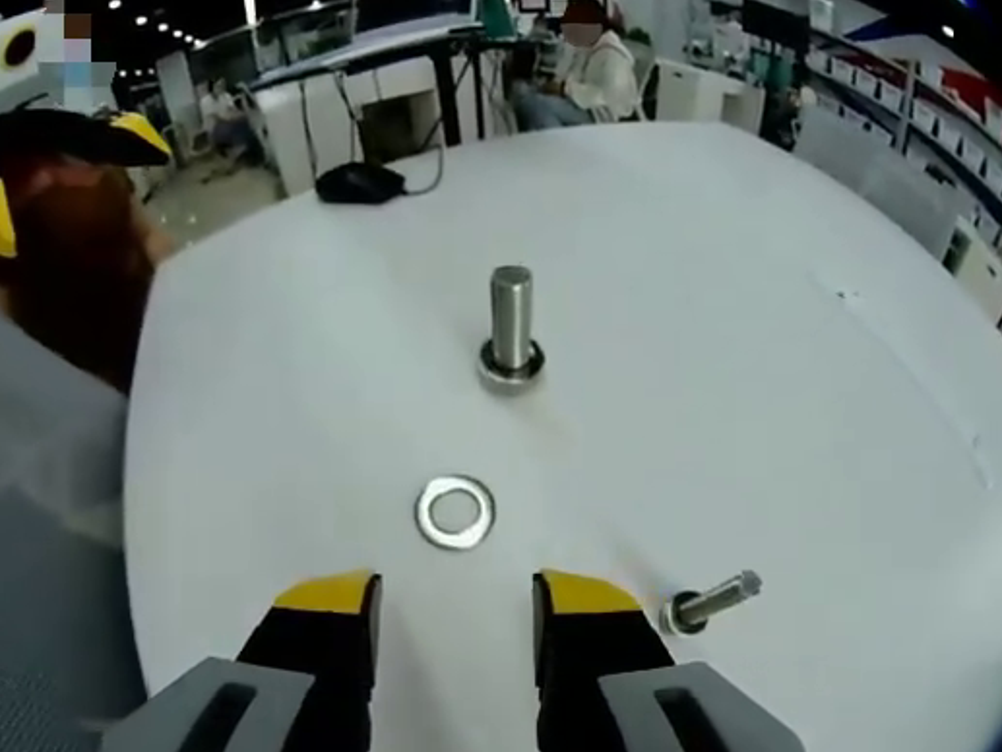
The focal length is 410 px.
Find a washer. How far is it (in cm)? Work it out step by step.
Location: (462, 541)
Edges: (415, 512), (495, 512)
Size in pixels = 495 - 415 = 80 px
True size ≈ 3.6 cm
Distance = focal length × true size / size in pixels = 410 × 3.6 / 80 = 18.4 cm
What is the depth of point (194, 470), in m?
0.211
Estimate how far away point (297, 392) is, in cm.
24.0
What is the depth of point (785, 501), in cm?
15.2
